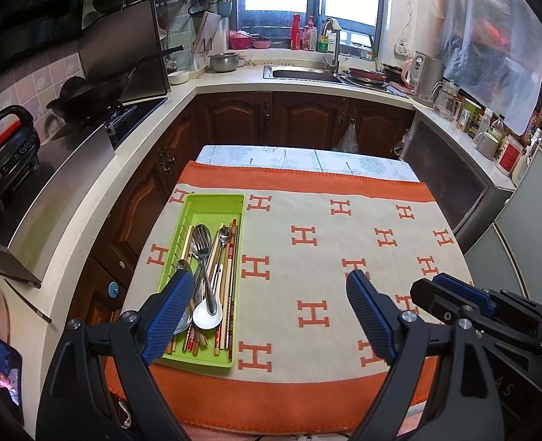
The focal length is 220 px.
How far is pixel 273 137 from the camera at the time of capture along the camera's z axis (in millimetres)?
1014

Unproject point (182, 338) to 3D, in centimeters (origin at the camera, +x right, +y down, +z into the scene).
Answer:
(-12.8, 17.4, 26.8)

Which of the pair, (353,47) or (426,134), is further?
(353,47)

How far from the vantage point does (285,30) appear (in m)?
1.06

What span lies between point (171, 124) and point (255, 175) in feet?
1.31

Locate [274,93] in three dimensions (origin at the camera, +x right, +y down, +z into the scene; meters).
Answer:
(0.014, -0.557, 0.847)

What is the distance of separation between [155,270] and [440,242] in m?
0.60

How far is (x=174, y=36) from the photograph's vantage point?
704 mm

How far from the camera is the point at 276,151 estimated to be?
610 mm

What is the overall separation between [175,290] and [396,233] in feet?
1.47

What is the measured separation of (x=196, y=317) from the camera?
0.27 m

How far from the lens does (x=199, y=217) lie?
424 mm

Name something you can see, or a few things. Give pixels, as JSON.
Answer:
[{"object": "orange-and-cream cloth", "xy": [347, 269]}]

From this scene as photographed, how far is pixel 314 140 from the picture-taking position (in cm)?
103.2

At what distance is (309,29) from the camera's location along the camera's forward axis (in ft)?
3.26

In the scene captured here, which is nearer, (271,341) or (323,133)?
(271,341)

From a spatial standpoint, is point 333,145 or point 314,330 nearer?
point 314,330

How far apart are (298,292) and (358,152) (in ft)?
3.03
